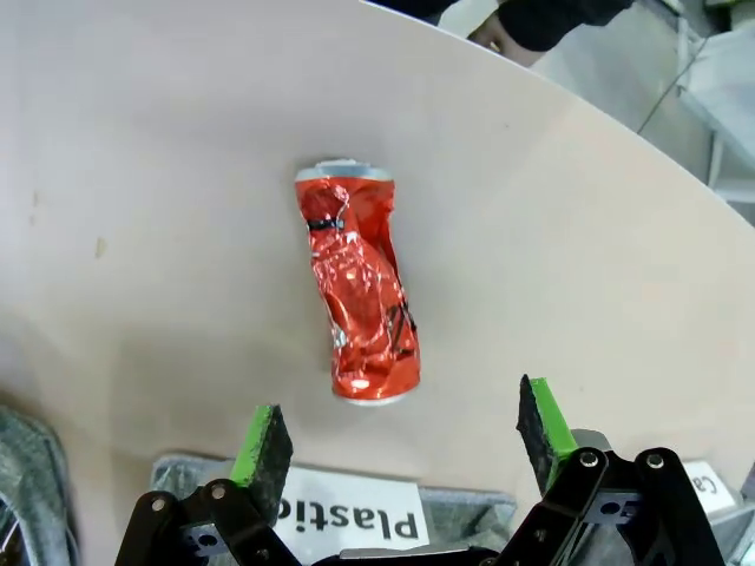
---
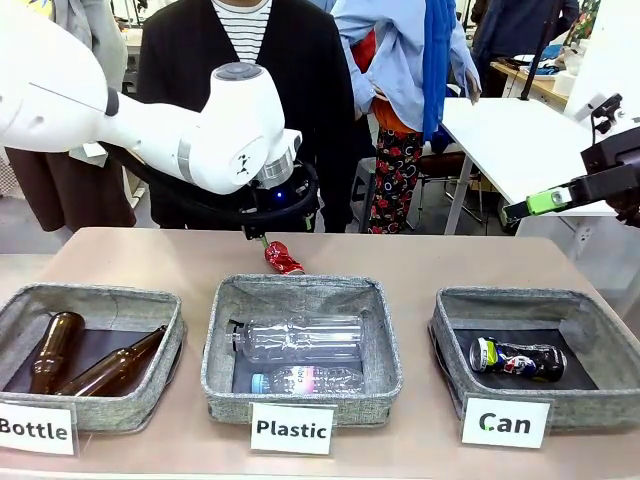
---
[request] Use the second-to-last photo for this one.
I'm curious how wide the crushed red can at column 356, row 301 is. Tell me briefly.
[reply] Best guess: 42 millimetres.
